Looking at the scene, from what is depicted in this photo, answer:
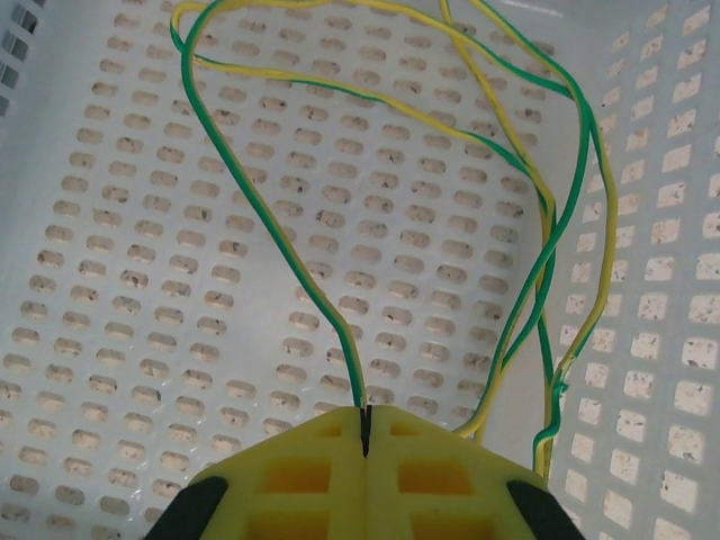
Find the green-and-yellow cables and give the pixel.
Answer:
[288, 253]

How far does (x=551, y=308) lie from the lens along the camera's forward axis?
0.156 metres

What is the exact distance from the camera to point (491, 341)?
157 mm

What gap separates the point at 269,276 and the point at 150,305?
0.144ft

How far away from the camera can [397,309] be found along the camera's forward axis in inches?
6.20

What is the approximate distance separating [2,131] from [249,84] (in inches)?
3.36

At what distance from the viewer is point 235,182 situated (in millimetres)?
161

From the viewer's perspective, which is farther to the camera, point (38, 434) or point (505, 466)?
point (38, 434)

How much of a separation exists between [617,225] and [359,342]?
0.092 meters

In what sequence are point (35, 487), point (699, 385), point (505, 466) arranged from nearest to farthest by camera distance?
point (505, 466) < point (699, 385) < point (35, 487)

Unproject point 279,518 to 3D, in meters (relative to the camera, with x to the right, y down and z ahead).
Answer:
(-0.011, 0.034, 0.059)

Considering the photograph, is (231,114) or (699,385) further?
(231,114)

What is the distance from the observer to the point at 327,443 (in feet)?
0.242

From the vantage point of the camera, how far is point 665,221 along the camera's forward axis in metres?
0.119

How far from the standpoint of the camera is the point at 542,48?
0.167m

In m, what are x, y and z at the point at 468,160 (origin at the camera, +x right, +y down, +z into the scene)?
(0.041, -0.041, 0.163)

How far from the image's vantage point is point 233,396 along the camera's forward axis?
153 millimetres

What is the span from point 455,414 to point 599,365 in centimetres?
5.1
